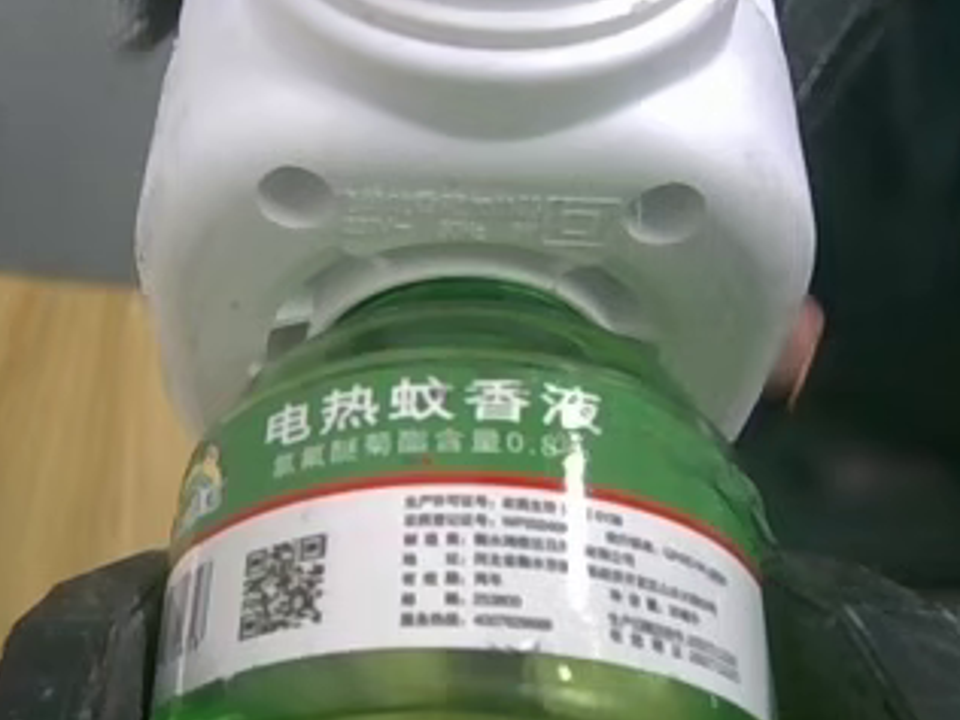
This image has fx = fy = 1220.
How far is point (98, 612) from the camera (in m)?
0.078
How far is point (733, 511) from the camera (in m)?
0.078
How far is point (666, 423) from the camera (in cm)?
7.7
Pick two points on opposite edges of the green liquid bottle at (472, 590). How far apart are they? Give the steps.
Real size: about 3.7 cm
Opposite edges: (171, 590), (757, 590)
Apparent size = 757 - 171 = 586 px
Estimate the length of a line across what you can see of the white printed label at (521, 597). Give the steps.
Real size: about 3.7 cm
Opposite edges: (172, 585), (761, 606)
Apparent size = sqrt((761 - 172)^2 + (606 - 585)^2) = 589 px
